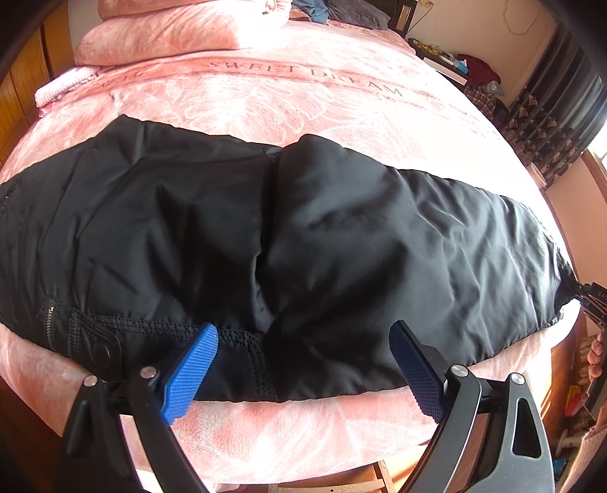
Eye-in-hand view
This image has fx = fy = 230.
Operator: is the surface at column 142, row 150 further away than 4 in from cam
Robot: Yes
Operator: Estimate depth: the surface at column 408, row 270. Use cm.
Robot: 12.6 cm
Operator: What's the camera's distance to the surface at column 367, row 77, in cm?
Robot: 38.3 cm
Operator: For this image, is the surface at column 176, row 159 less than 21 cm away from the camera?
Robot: Yes
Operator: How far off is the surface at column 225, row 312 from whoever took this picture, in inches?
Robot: 4.8 in
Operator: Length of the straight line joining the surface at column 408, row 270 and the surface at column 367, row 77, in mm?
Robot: 484 mm
